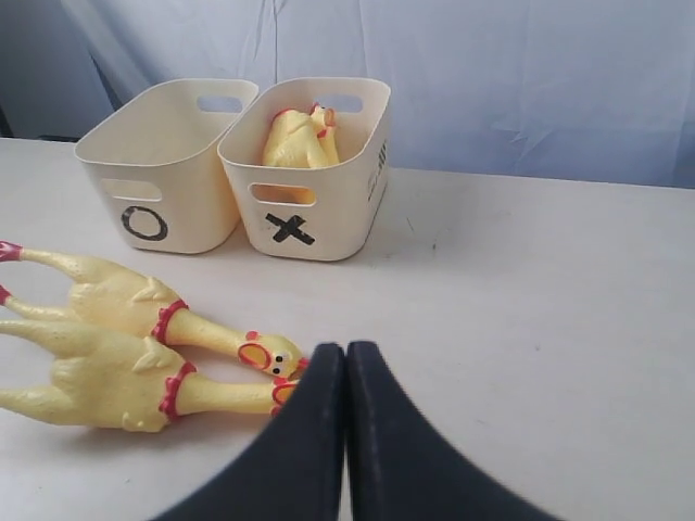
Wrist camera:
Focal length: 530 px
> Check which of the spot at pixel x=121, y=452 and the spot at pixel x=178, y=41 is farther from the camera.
The spot at pixel x=178, y=41 is more distant.
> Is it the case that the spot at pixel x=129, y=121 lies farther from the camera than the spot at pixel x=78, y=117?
no
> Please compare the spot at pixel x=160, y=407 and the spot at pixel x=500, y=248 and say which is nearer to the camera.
That would be the spot at pixel x=160, y=407.
